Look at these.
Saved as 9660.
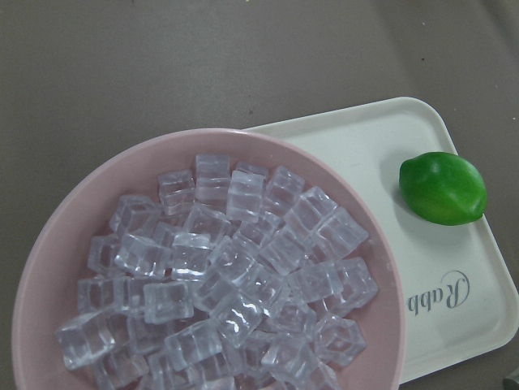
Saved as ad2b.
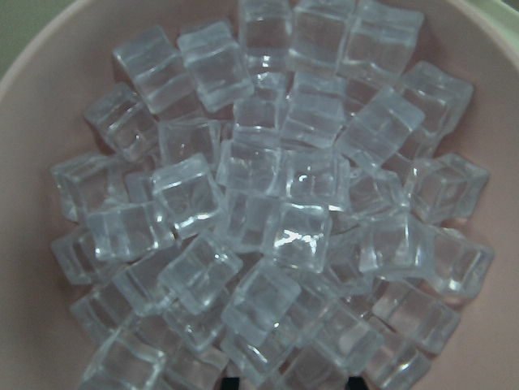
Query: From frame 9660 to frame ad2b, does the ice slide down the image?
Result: No.
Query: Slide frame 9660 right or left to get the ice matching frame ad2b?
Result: Left.
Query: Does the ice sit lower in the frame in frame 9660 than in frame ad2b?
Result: Yes.
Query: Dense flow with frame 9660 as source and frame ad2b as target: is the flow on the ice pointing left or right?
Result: Left.
